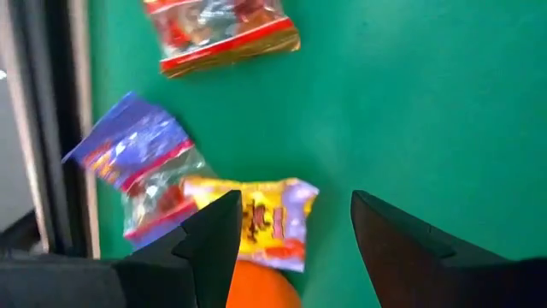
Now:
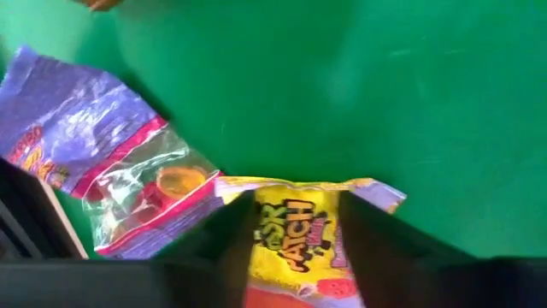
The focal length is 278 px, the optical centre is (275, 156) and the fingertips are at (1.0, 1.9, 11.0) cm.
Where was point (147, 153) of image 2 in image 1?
[176, 164]
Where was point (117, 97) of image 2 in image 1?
[167, 125]
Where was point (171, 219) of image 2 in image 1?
[183, 213]
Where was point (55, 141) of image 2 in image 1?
[120, 150]
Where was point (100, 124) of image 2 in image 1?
[152, 142]
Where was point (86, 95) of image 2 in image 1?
[149, 122]
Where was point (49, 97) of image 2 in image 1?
[128, 121]
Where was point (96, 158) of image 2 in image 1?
[143, 164]
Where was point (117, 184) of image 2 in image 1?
[151, 184]
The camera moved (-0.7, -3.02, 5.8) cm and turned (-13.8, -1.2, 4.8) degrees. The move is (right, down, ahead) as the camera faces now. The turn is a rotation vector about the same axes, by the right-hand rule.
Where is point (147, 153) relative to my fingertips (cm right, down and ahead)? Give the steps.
Same point in image 1: (176, 164)
Lens distortion: small
With the camera's turn undone = (176, 164) rotated by (13.8, 1.2, -4.8) degrees = (179, 105)
Shift in y = 105 − 153 = -48 px
Pixels from centre = 105 − 156 = -51 px
Depth = (focal length × move down − pixels from centre × move ahead) / shift = (278 × (-3.02) − (-51) × 5.8) / (-48) = (-839.56 − (-295.8)) / (-48) = -543.76 / (-48) = 11.3 cm
Right of the camera = (x − centre x) × depth / focal length = (147 − 275) × 11.3 / 278 = -5.2 cm
Down from the camera = (y − centre y) × depth / focal length = (153 − 156) × 11.3 / 278 = -0.1 cm
Offset = (right, down, depth) − fingertips = (-5.2, -0.1, 11.3) − (1.0, 1.9, 11.0) = (-6.2, -2.0, 0.3) cm
Would closing now pinch that exact spot? no
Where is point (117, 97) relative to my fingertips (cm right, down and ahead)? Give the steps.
Same point in image 1: (167, 125)
Lens distortion: small
With the camera's turn undone = (167, 125) rotated by (13.8, 1.2, -4.8) degrees = (163, 64)
Shift in x = 163 − 117 = 46 px
Pixels from centre = 163 − 275 = -112 px
Depth = (focal length × move right − pixels from centre × move ahead) / shift = (278 × (-0.7) − (-112) × 5.8) / 46 = (-194.6 − (-649.6)) / 46 = 455 / 46 = 9.9 cm
Right of the camera = (x − centre x) × depth / focal length = (117 − 275) × 9.9 / 278 = -5.6 cm
Down from the camera = (y − centre y) × depth / focal length = (97 − 156) × 9.9 / 278 = -2.1 cm
Offset = (right, down, depth) − fingertips = (-5.6, -2.1, 9.9) − (1.0, 1.9, 11.0) = (-6.6, -4.0, -1.1) cm
Would closing now pinch that exact spot? no
